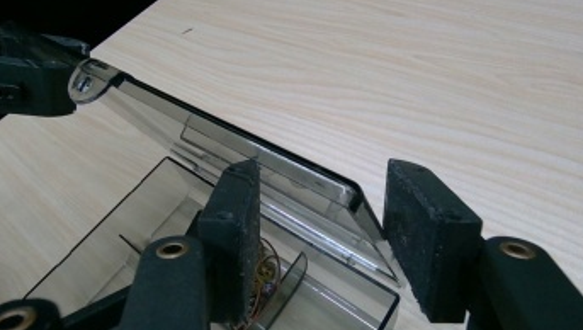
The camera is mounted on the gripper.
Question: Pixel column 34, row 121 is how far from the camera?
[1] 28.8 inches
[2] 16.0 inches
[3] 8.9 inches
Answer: [2] 16.0 inches

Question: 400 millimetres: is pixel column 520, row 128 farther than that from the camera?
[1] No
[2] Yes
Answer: [1] No

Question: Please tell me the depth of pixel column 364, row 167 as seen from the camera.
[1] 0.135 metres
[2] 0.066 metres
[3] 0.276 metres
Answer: [3] 0.276 metres

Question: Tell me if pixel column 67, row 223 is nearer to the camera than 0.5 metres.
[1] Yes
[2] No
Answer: [1] Yes

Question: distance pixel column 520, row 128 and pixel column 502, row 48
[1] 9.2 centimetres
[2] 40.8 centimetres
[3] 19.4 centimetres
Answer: [1] 9.2 centimetres

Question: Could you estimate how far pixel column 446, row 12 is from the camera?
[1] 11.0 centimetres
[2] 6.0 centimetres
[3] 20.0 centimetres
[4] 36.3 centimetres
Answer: [4] 36.3 centimetres

